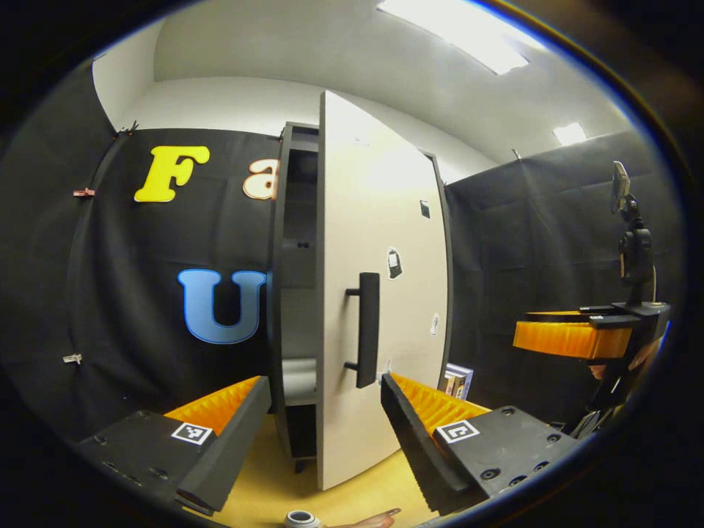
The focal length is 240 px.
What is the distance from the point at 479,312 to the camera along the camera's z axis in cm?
125.6

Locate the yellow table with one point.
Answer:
(273, 492)

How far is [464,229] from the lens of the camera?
143.8cm

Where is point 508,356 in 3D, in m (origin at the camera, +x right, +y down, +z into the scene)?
(0.900, 0.573, 1.007)

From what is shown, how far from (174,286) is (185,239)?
200mm

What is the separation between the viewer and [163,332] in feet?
1.946

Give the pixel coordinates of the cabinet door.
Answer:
[386, 292]

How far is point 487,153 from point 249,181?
7.408ft

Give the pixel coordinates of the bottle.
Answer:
(300, 520)

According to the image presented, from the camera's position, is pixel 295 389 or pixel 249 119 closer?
pixel 295 389

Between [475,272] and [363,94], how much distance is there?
1687mm

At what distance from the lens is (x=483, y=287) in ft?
4.161

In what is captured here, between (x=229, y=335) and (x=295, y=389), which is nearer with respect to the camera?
(x=295, y=389)

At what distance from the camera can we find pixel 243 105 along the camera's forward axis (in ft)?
3.032

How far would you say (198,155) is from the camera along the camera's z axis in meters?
0.752

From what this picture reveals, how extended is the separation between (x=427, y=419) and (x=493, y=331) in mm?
1370

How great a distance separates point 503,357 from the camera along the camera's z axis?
103.1 centimetres

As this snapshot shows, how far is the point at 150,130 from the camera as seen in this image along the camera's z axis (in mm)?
628

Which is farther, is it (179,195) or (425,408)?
(179,195)

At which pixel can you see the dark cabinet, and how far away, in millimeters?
(294, 292), 668 millimeters

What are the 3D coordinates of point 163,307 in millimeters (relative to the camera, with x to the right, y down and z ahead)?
(-651, 175, 610)
